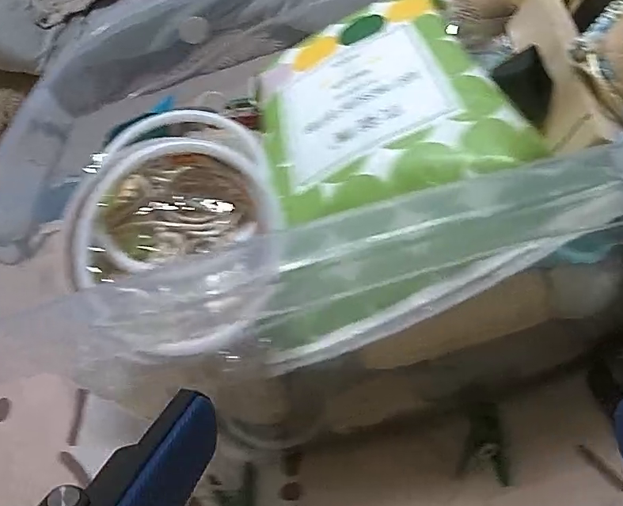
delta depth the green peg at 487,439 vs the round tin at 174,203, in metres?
0.045 m
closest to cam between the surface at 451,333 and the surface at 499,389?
the surface at 451,333
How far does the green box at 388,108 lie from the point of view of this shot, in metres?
0.182 m
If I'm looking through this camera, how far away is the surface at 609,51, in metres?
0.154 m
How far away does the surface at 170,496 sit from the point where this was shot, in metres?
0.090 m
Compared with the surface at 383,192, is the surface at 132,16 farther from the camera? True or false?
true
